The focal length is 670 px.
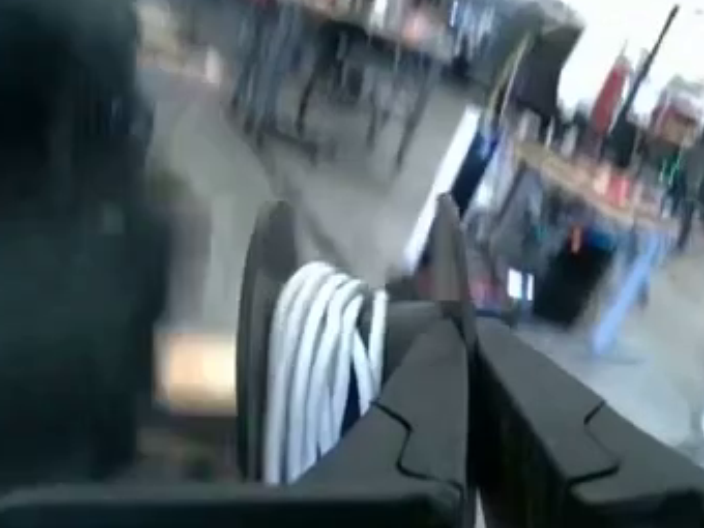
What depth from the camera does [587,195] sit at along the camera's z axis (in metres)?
2.926

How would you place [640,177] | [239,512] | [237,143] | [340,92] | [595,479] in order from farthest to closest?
[340,92] → [237,143] → [640,177] → [595,479] → [239,512]

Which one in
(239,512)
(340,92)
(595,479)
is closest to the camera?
(239,512)

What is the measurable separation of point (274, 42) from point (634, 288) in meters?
2.914

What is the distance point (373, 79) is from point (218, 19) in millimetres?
1168

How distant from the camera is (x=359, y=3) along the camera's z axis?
4655mm

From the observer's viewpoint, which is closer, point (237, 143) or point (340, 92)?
point (237, 143)

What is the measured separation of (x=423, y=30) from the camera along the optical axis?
15.369 feet

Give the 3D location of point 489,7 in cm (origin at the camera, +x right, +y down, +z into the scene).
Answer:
(96.7, -180.2, 452.4)

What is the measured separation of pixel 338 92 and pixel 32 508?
16.658 ft

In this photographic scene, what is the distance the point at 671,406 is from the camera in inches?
118.47

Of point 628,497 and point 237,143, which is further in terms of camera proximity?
point 237,143

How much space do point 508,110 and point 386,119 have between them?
1.359 metres

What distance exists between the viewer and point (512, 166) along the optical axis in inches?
143.88

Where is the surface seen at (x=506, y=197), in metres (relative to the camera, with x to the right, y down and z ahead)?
(0.867, -0.374, 3.665)

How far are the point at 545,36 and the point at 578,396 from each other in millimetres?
3958

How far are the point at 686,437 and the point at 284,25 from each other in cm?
354.5

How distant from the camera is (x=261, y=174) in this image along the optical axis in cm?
382.9

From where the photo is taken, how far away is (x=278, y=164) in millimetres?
4120

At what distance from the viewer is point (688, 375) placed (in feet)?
11.154

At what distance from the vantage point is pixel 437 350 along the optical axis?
0.291 feet

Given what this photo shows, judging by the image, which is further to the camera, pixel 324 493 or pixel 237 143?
pixel 237 143

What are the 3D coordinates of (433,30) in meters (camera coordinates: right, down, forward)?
(0.591, -1.684, 4.677)
